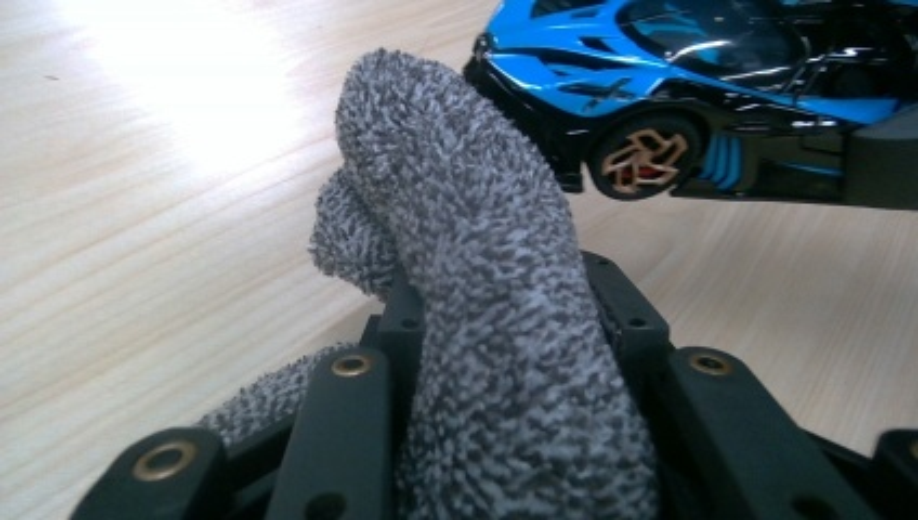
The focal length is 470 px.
Question: The bronze-spoked wheel @ (646,157): how wide, in mm?
Answer: 21 millimetres

Question: Kindly provide the distance between the car @ (696,98) and the grey speckled cloth @ (527,447).
[A] 71 millimetres
[B] 155 millimetres
Answer: [A]

